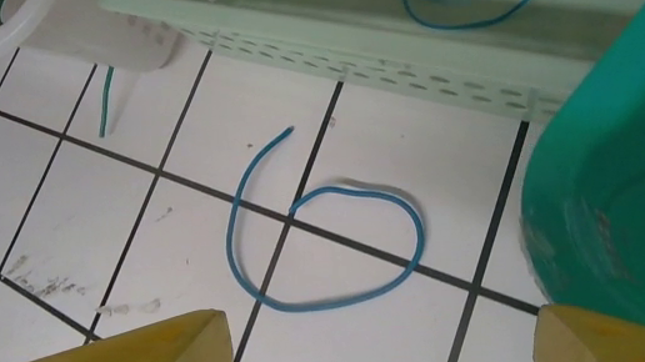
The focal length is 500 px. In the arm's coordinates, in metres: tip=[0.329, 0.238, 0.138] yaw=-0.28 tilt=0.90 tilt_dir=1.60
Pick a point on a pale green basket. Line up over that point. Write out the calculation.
Pale green basket: at (346, 53)
Going straight down, the gripper lands at: (493, 338)
Offset right in the picture ≈ -0.027 m
Offset up in the picture ≈ 0.094 m
Picture right, in the arm's axes = (cos(yaw), sin(yaw)) = (cos(-0.28), sin(-0.28)) = (0.961, -0.276)
Picture up, in the arm's axes = (-sin(yaw), cos(yaw)) = (0.276, 0.961)
Move = offset right × picture right + offset up × picture up = -0.027 × (0.961, -0.276) + 0.094 × (0.276, 0.961) = (0.000, 0.098) m
Goal = tip + move = (0.329, 0.238) + (0.000, 0.098) = (0.329, 0.336) m
Length of the move = √(0.000² + 0.098²) = 0.098 m
Lined up already (within 0.02 m)? 0.098 ≥ 0.02, so no
